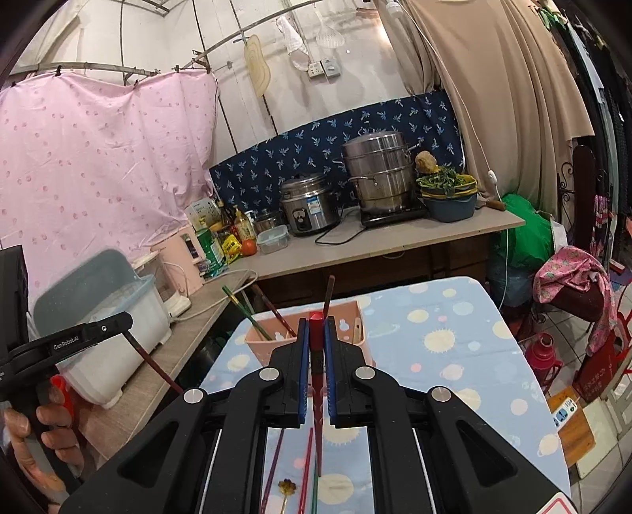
Is the spot at pixel (510, 327) at a shallower depth than the spot at pixel (263, 327)? (Y/N)

N

how far the spot at pixel (420, 293) from the spot at pixel (232, 76)

around 156.7 cm

Is the spot at pixel (166, 188) less than 50 cm out from the lens? (Y/N)

N

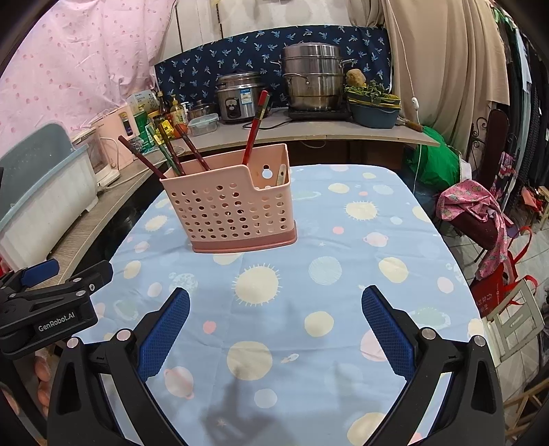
Is the spot at pixel (399, 362) at a shallower depth than the spot at pixel (230, 59)? (Y/N)

Y

how far the spot at pixel (226, 52) from the spot at pixel (325, 149)

around 84.5 cm

Is the spot at pixel (326, 322) less than 41 cm out from the lens? (Y/N)

Y

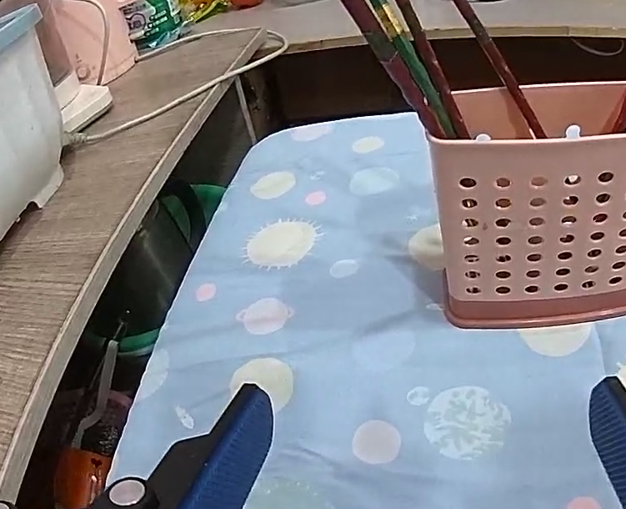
Is the spot at pixel (606, 493) at a shallower depth than the spot at pixel (350, 495)? (Y/N)

Y

how far the spot at pixel (350, 495) from the spot at pixel (525, 209)

around 19.0 cm

Is the spot at pixel (172, 507) less than 13 cm out from the lens? (Y/N)

Y

